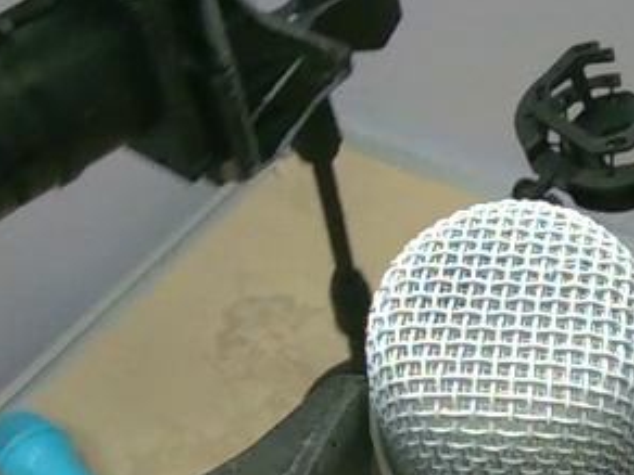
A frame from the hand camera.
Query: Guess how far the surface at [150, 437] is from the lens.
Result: 69.8 cm
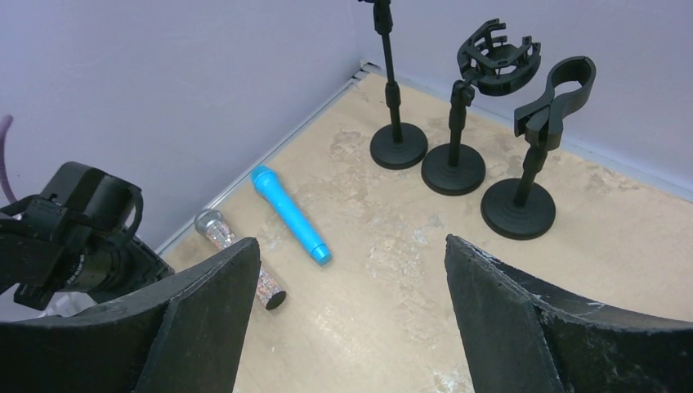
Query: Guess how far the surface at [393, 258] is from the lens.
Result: 55.9 cm
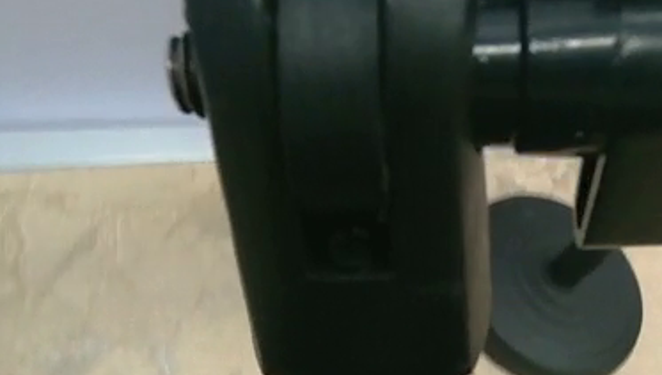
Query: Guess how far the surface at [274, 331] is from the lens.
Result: 7.6 cm
